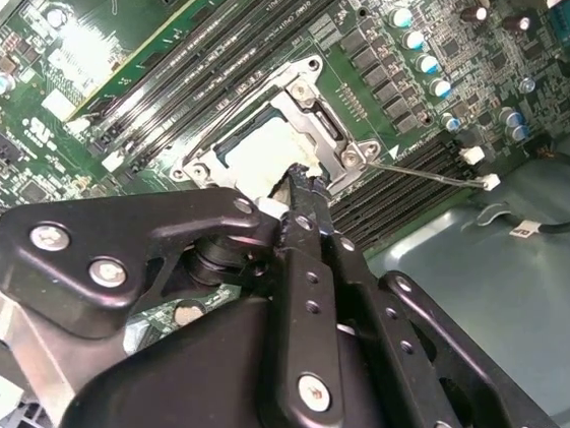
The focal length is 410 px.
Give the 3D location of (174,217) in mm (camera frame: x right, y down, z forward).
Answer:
(-26, 1, 92)

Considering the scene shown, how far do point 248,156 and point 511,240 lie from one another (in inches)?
5.60

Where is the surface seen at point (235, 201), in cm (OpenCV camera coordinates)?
(-1.4, -0.3, 11.5)

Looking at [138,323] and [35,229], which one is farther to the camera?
[138,323]

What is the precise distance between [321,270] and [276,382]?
40mm

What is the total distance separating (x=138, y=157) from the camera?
0.214m

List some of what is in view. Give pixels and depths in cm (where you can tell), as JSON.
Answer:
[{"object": "cpu", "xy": [254, 147], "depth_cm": 21.3}, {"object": "thin wire lever", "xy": [427, 175]}]

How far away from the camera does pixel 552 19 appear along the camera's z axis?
0.646 feet

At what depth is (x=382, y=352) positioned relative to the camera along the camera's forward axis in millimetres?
81

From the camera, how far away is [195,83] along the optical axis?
0.660ft

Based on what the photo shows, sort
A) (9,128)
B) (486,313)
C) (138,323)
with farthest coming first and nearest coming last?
1. (138,323)
2. (9,128)
3. (486,313)

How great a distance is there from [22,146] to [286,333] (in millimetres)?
211

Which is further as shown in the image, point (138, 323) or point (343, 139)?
point (138, 323)

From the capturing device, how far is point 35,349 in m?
0.064

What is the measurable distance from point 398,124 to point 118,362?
0.188 meters

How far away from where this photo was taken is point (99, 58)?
7.70 inches

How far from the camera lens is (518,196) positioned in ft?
0.730

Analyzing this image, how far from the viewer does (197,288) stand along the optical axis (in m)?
0.106
